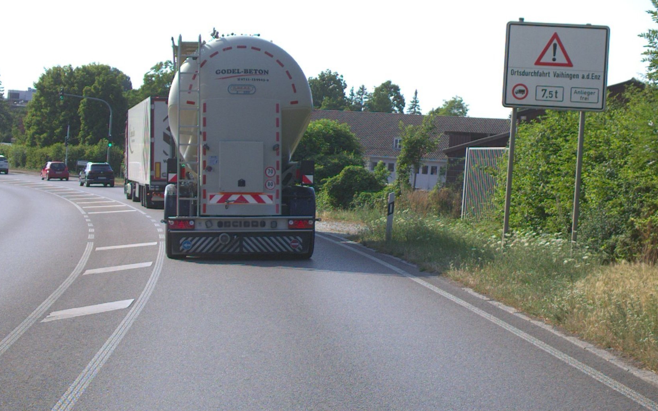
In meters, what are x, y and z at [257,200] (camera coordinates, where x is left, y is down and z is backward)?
(1.17, -0.09, -22.37)

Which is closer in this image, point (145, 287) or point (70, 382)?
point (70, 382)

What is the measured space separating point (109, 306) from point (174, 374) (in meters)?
5.11

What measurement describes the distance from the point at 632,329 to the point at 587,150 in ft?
43.9

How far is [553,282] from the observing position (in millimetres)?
16384

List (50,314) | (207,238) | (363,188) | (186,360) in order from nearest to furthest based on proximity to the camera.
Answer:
(186,360) < (50,314) < (207,238) < (363,188)

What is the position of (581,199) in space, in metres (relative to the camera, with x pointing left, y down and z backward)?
(-4.71, -0.11, -25.28)

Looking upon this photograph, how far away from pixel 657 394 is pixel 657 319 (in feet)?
6.80

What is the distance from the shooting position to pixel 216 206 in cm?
2232

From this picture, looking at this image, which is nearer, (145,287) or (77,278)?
(145,287)

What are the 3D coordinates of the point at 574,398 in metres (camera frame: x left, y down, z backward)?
(-1.66, 1.30, -9.23)

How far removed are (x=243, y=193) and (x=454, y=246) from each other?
451 centimetres

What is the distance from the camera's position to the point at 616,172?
928 inches

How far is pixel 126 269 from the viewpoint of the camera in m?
20.4

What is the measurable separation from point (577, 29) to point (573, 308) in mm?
7571

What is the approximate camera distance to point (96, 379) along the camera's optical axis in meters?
9.95

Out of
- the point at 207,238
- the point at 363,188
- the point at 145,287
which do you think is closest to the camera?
the point at 145,287

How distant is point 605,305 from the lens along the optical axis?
13.2 metres

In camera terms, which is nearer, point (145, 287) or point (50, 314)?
point (50, 314)

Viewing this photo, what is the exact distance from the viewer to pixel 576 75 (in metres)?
19.9

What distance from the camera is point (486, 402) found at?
921 cm

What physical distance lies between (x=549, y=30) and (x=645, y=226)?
417cm

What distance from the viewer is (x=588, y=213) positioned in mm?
25065
